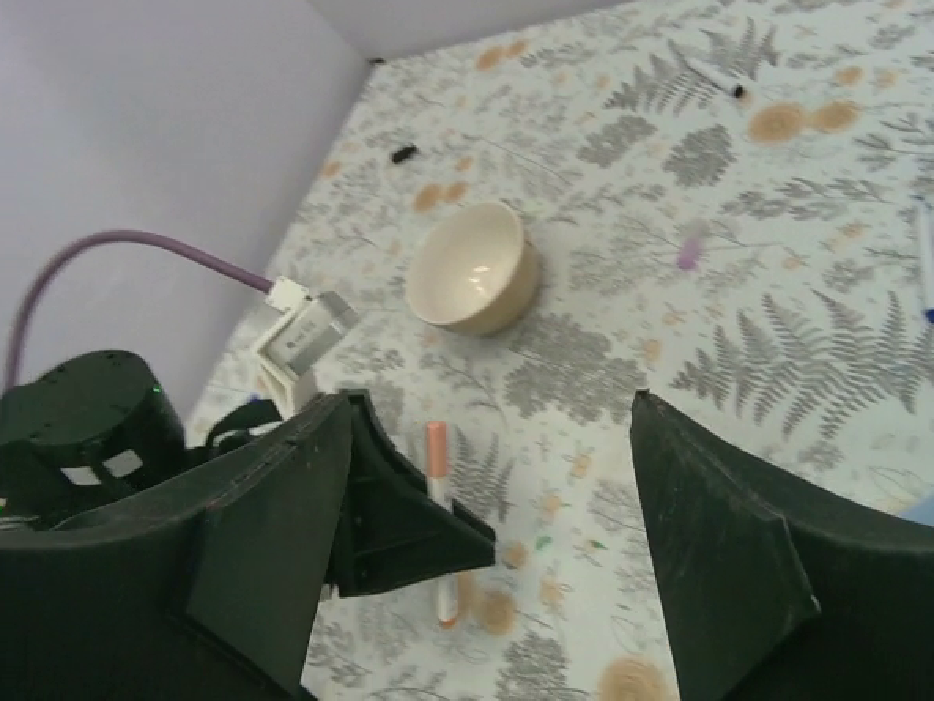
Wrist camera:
In the gripper's forward direction, the gap from the tips to the cream bowl seen at 473,271 measures 313 mm.
Relative to the jaws, the side-to-side position of the cream bowl seen at 473,271 is 21 mm to the left.
Looking through the camera, the white pen seen at 925,221 is about 372 mm away.
